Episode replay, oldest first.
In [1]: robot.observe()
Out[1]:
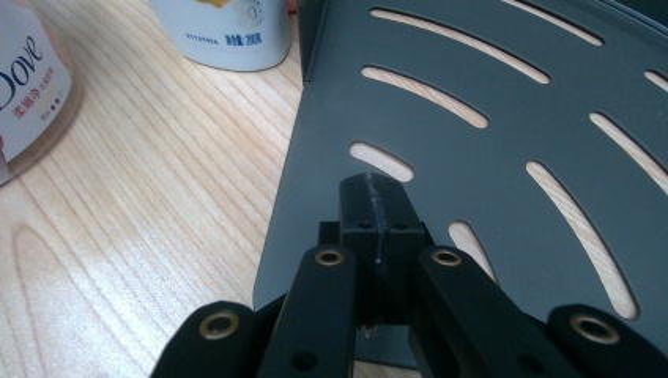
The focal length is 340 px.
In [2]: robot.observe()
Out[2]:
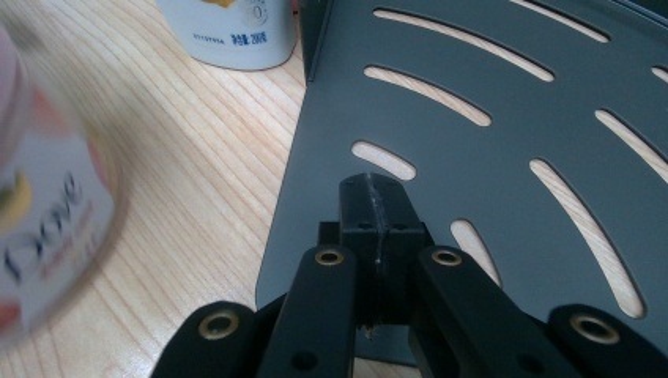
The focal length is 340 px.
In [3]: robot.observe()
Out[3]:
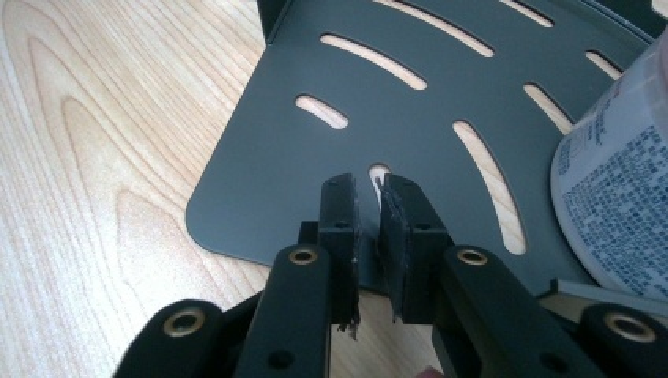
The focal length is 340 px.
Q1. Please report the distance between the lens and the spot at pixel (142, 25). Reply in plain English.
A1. Close to 17 cm.

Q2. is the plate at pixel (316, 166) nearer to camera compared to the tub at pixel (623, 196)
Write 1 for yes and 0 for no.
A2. 0

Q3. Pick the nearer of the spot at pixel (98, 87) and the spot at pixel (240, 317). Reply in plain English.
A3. Looks like the spot at pixel (240, 317).

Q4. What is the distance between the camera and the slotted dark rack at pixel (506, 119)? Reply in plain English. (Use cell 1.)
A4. It's roughly 13 cm from the lens.

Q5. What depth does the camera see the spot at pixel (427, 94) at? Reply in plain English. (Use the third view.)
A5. Looks like 15 cm.

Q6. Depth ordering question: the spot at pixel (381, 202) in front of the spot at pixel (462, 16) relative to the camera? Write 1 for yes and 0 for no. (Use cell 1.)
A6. 1

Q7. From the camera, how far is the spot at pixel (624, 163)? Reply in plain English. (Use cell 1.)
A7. 13 cm.

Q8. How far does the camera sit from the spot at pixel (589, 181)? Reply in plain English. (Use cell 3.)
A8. 10 cm, roughly.

